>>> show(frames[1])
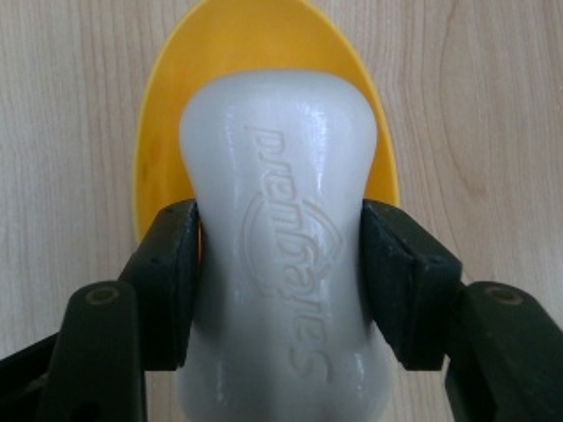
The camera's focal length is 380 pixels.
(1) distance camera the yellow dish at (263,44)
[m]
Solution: approximately 0.17 m
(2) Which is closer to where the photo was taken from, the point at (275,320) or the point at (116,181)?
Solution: the point at (275,320)
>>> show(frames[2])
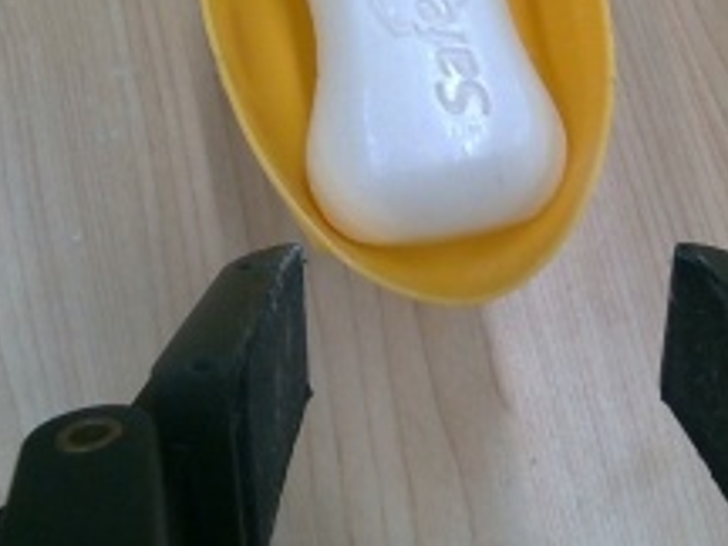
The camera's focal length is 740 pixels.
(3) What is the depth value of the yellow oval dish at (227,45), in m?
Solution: approximately 0.14 m
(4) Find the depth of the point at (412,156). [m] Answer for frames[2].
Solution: approximately 0.13 m
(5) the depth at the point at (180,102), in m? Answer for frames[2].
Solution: approximately 0.19 m
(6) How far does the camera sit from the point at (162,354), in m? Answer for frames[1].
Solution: approximately 0.07 m
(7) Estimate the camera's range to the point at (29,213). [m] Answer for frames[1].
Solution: approximately 0.15 m
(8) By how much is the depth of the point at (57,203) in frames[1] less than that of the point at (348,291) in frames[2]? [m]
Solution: 0.03 m
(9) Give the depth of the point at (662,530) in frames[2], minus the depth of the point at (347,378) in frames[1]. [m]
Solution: 0.10 m
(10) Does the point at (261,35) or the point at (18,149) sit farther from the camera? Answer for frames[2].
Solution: the point at (18,149)
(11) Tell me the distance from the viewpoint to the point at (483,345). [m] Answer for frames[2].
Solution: approximately 0.18 m
